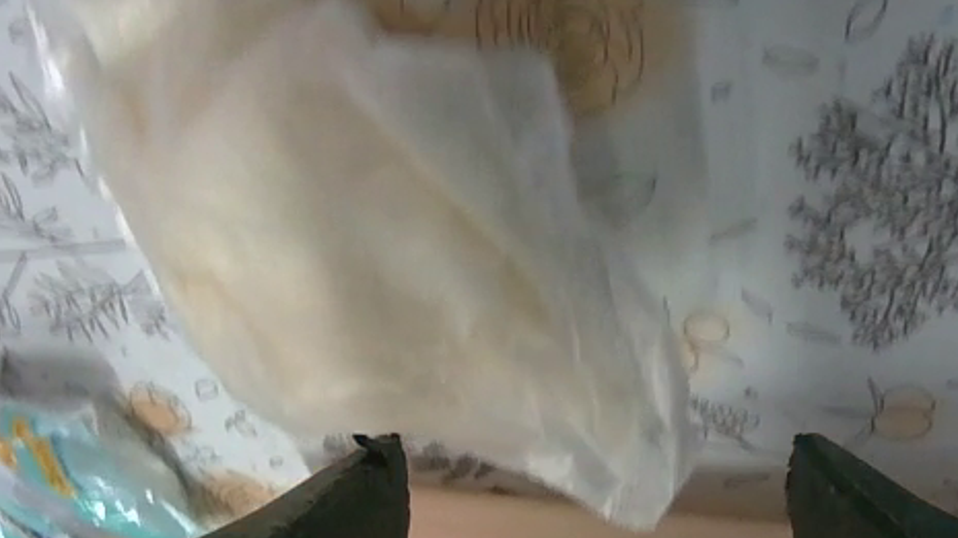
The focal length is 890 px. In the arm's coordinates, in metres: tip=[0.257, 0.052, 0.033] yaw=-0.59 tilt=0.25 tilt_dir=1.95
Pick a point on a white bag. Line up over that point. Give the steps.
White bag: at (328, 157)
Where the gripper would land: (597, 453)
Offset right in the image ≈ -0.037 m
Offset up in the image ≈ 0.051 m
Image right, in the arm's axes = (cos(yaw), sin(yaw)) = (cos(-0.59), sin(-0.59)) = (0.831, -0.556)
Image up, in the arm's axes = (-sin(yaw), cos(yaw)) = (0.556, 0.831)
Move = offset right × image right + offset up × image up = -0.037 × (0.831, -0.556) + 0.051 × (0.556, 0.831) = (-0.002, 0.063) m
Goal = tip + move = (0.257, 0.052) + (-0.002, 0.063) = (0.255, 0.115) m
Distance to move = √((-0.002)² + 0.063²) = 0.063 m
Lined up before the move (within 0.02 m)? 0.063 ≥ 0.02, so no
